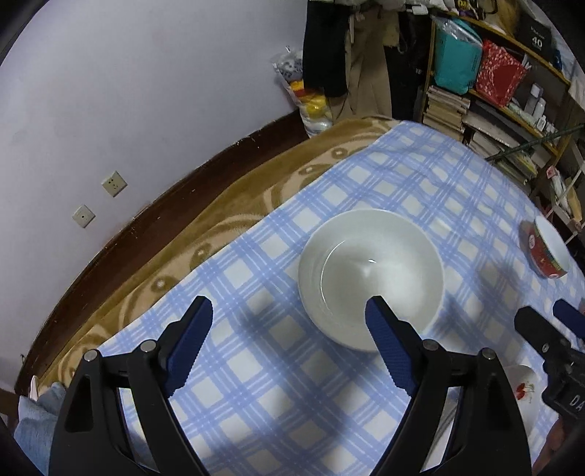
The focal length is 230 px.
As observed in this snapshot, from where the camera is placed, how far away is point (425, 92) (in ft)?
2.248

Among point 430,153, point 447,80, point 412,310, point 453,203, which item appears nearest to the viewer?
point 412,310

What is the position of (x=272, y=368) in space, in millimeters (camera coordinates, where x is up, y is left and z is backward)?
(-131, 17, -201)

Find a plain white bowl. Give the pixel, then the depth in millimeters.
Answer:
(371, 282), 237 millimeters

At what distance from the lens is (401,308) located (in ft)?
0.700

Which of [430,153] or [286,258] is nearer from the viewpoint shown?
[286,258]

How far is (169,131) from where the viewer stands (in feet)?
2.473

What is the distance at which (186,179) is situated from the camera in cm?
94.9

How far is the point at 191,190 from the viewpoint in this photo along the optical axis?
3.243 ft

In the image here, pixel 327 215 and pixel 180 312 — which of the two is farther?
pixel 327 215

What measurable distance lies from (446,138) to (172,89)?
2.993ft

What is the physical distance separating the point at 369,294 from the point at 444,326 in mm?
101

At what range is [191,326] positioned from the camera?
8.4 centimetres

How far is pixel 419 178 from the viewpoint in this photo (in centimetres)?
30.4

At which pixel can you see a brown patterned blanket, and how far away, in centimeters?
(205,234), 32.7 centimeters

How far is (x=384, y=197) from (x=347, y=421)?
28.3 centimetres

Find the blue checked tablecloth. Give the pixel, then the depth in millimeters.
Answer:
(278, 395), 185 millimeters

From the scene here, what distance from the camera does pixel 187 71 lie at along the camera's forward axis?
0.630 m

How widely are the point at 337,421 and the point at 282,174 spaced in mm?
430

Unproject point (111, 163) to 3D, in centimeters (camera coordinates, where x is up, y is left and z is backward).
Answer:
(29.3, 70.3, -64.8)
